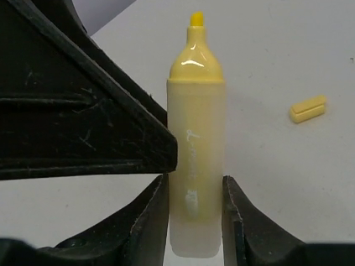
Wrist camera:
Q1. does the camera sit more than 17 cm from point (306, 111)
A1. yes

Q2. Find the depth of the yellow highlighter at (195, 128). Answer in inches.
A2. 5.2 in

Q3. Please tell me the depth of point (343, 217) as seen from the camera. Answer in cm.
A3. 30.9 cm

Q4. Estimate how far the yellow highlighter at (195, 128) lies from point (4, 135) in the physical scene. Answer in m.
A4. 0.066 m

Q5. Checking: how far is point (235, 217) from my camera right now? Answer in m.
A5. 0.094 m

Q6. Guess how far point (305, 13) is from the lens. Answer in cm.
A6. 52.5 cm

